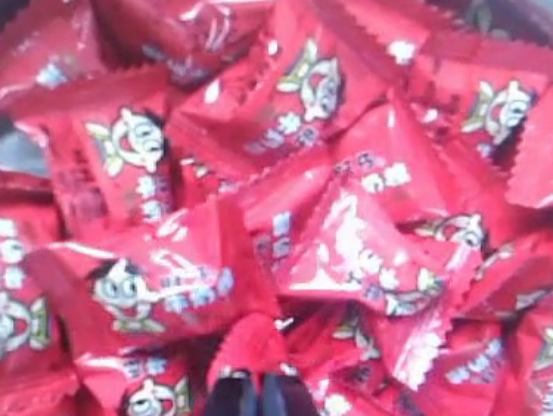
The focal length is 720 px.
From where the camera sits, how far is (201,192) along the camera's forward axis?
144 millimetres

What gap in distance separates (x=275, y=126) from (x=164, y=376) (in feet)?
0.178

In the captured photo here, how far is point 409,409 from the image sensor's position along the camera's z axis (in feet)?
0.538

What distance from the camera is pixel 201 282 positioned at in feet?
0.430

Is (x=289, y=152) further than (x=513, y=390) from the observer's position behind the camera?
No

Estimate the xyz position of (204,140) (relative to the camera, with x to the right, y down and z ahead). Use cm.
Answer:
(-1.4, -1.3, 14.1)

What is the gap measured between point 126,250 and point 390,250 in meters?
0.050

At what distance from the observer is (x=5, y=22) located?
12.8cm

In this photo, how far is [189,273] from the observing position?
5.17 inches

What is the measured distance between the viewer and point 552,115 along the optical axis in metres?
0.149

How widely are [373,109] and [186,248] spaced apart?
4.6cm

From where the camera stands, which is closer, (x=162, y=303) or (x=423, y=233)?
(x=162, y=303)

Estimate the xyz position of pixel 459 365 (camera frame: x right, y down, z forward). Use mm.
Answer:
(39, 34, 156)

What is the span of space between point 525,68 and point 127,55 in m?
0.079

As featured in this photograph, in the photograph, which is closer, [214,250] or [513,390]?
[214,250]

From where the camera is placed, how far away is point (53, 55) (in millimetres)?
131

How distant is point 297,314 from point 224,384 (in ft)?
0.140

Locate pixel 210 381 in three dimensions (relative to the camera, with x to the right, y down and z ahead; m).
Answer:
(-0.012, 0.031, 0.128)

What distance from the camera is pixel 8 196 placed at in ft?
0.448

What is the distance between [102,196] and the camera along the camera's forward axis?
5.33 inches

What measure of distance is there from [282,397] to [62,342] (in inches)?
2.09
